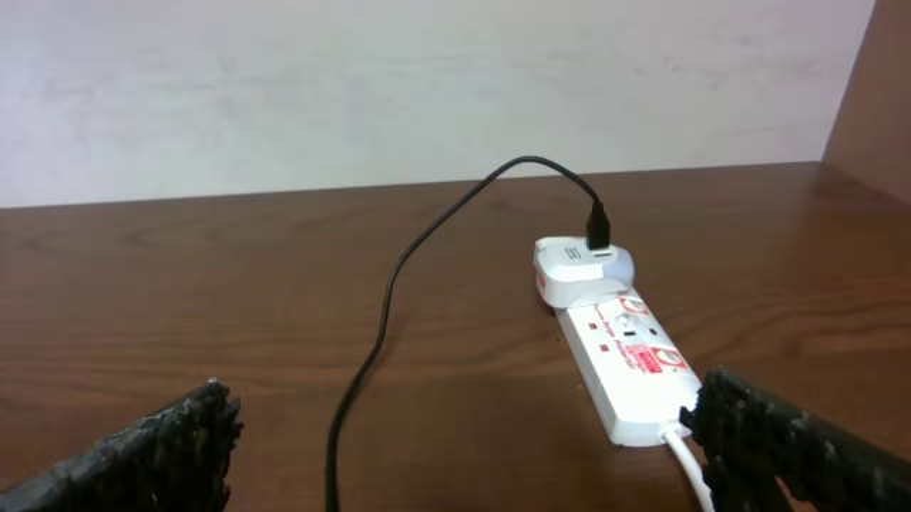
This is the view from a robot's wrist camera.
Measured end to end, the white adapter at (644, 384) is approximately six inches.
From the viewpoint of this photo, the white adapter at (644, 384) is eleven inches away.
